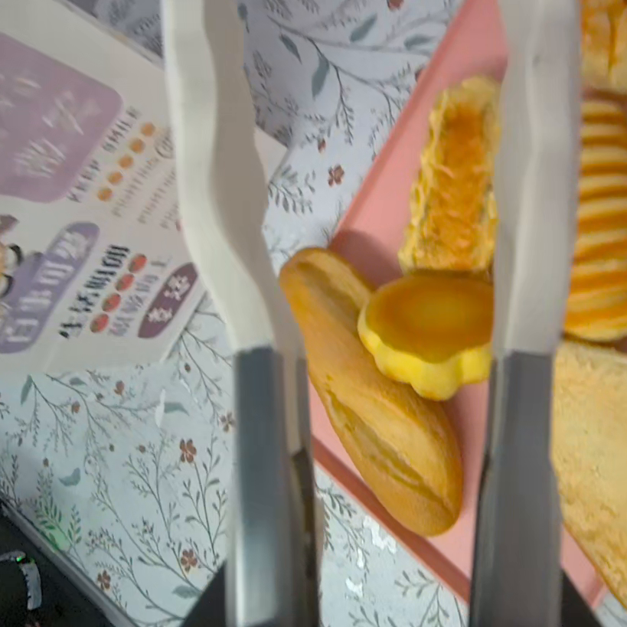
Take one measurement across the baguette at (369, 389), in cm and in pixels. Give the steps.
Physical size: about 19.4 cm
Edge pixels: (291, 257), (451, 525)
Size in pixels = sqrt((451 - 291)^2 + (525 - 257)^2) = 312 px
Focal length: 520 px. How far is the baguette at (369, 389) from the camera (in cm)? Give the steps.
Depth = focal length * physical size / size in pixels = 520 * 19.4 / 312 = 32.3 cm
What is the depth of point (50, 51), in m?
0.24
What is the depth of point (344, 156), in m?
0.43
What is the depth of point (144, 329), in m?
0.41
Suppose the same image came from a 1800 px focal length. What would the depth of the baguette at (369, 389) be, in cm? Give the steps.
Depth = focal length * physical size / size in pixels = 1800 * 19.4 / 312 = 111.9 cm
